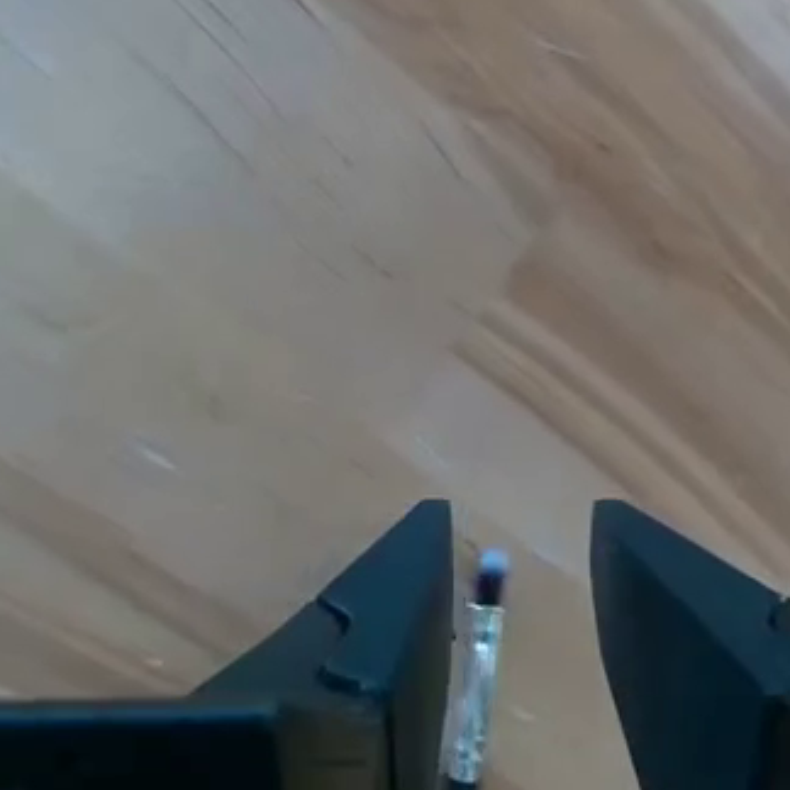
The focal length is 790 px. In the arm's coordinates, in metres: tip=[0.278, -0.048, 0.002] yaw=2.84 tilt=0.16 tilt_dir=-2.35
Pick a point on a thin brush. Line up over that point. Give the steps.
Thin brush: pixel (481, 649)
Where the gripper would land: (518, 491)
Gap right in the image ~ -0.005 m
Gap up in the image ~ -0.028 m
Image right, in the arm's axes = (cos(yaw), sin(yaw)) = (cos(2.84), sin(2.84)) = (-0.955, 0.297)
Image up, in the arm's axes = (-sin(yaw), cos(yaw)) = (-0.297, -0.955)
Move = gap right * image right + gap up * image up = -0.005 * (-0.955, 0.297) + (-0.028) * (-0.297, -0.955) = (0.013, 0.025) m
New position = tip + move = (0.278, -0.048) + (0.013, 0.025) = (0.291, -0.023) m
Length of the move = sqrt(0.013**2 + 0.025**2) = 0.028 m
Lined up before the move (within 0.02 m)? 0.028 >= 0.02, so no
